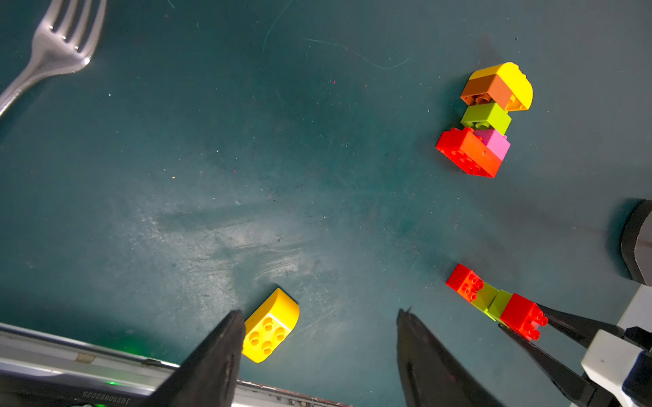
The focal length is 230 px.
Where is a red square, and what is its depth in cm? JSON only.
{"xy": [465, 282], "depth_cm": 28.2}
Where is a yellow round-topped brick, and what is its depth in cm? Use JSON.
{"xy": [270, 324], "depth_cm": 20.2}
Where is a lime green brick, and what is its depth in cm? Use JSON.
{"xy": [485, 116], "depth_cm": 22.3}
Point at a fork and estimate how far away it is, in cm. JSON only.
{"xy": [59, 54], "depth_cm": 14.2}
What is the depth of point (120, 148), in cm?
16.3
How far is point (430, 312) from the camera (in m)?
0.297
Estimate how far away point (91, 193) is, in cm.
16.2
